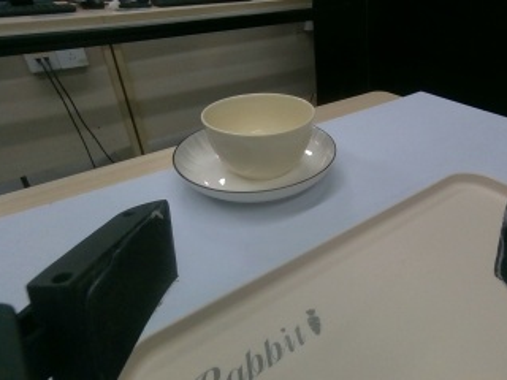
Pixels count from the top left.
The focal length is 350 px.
20 centimeters wide hole, the cream glazed bowl pass or not Yep.
Depth to the tray, please. 24.2 centimeters.
